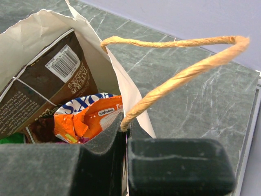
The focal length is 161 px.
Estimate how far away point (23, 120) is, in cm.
21.1
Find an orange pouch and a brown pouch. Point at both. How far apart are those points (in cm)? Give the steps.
Orange pouch: pixel (87, 118), depth ≈ 20.4 cm
Brown pouch: pixel (45, 85), depth ≈ 21.1 cm
Gap in the image plane ≈ 7.2 cm
Depth gap = 21.1 - 20.4 = 0.7 cm
Total distance = √(gap in the image plane² + depth gap²) = √(7.2² + 0.7²) = 7.2 cm
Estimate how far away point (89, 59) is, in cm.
24.3
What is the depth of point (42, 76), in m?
0.20
